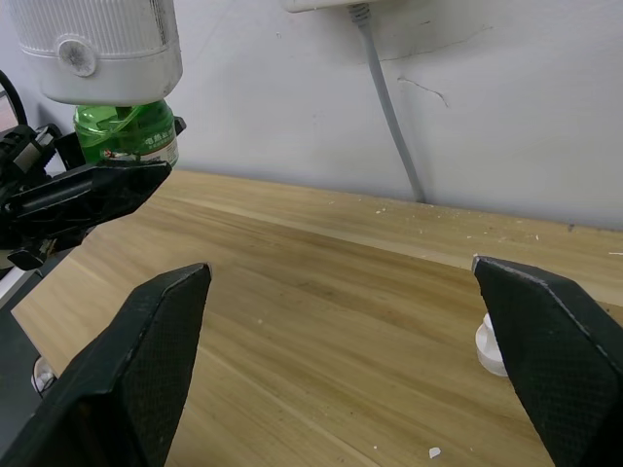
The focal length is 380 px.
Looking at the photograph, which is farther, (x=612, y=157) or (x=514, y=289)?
(x=612, y=157)

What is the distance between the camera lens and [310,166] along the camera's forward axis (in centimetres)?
39.3

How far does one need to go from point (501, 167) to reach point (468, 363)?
5.16 inches

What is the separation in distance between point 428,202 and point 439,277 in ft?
0.272

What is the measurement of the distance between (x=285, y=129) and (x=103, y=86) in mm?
232

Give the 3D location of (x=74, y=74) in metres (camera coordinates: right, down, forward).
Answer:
(-0.089, -0.059, 0.141)

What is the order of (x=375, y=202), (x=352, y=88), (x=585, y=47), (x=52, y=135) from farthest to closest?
(x=375, y=202), (x=352, y=88), (x=52, y=135), (x=585, y=47)

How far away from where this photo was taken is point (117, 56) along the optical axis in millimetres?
138

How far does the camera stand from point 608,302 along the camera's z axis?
214 millimetres

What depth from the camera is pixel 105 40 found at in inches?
5.26

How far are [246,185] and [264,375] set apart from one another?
0.256 meters

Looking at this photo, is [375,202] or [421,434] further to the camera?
[375,202]

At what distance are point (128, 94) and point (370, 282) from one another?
0.681 ft

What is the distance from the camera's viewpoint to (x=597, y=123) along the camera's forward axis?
199 mm

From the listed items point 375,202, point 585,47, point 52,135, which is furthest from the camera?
point 375,202

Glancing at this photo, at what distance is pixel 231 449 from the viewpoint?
0.817 feet

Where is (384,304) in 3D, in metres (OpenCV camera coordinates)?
(0.052, 0.053, 0.274)

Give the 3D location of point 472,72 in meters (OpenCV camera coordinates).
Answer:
(0.092, -0.091, 0.216)

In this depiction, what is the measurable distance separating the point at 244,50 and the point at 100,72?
0.195m

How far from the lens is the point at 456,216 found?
0.300 meters

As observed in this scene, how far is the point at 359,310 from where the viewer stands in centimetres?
27.9

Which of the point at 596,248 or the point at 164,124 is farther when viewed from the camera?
the point at 596,248

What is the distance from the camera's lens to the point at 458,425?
8.01 inches
